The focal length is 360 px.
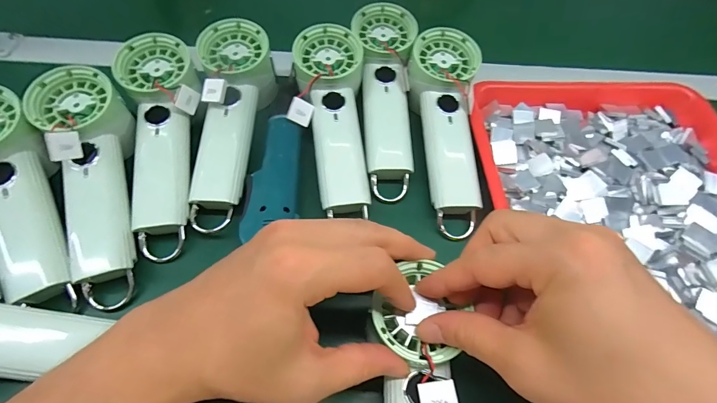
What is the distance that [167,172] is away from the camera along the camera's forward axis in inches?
11.68

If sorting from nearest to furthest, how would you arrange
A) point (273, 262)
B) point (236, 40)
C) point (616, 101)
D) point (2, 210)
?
point (273, 262)
point (2, 210)
point (236, 40)
point (616, 101)

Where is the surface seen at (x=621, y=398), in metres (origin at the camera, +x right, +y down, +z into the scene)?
(0.099, 0.074, 0.136)

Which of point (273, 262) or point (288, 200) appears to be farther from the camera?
point (288, 200)

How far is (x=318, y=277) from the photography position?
16.7 centimetres

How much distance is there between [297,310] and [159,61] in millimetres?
276

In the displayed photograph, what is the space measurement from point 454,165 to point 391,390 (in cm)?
18.3

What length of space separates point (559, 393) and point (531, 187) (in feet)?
0.654

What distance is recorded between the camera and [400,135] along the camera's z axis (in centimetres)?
32.8

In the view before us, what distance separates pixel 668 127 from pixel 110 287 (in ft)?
1.730

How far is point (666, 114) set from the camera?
370mm

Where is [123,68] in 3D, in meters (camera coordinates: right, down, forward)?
(-0.200, -0.113, 0.309)

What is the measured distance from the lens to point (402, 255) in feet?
0.750

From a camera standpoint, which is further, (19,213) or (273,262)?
(19,213)

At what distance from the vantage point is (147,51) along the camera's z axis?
0.324 metres

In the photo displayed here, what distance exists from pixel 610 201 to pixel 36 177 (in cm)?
46.6

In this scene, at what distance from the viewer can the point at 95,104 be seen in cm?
29.4

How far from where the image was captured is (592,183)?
0.317 m

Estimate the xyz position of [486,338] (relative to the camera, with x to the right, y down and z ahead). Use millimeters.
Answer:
(63, 68, 180)

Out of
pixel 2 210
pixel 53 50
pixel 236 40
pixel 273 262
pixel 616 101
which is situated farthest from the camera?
pixel 53 50

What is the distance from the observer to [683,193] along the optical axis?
322 mm

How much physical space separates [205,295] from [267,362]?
0.047 meters

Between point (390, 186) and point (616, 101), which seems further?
point (616, 101)
